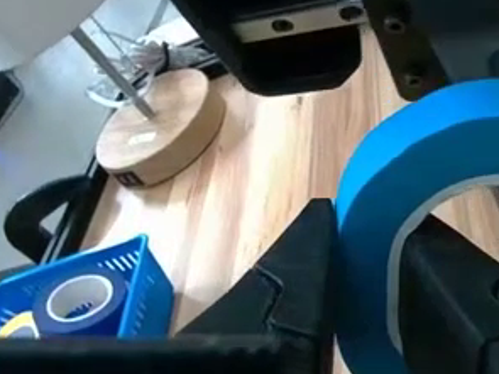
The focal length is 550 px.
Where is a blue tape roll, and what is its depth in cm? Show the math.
Location: (78, 308)
Opposite edges: (36, 302), (126, 302)
Apparent span = 126 − 36 = 90 px
Actual span ≈ 6.2 cm
Depth = focal length × actual span ÷ apparent span = 550 × 6.2 ÷ 90 = 37.9 cm
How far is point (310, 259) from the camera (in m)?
0.079
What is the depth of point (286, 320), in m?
0.062
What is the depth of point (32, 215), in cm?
53.7
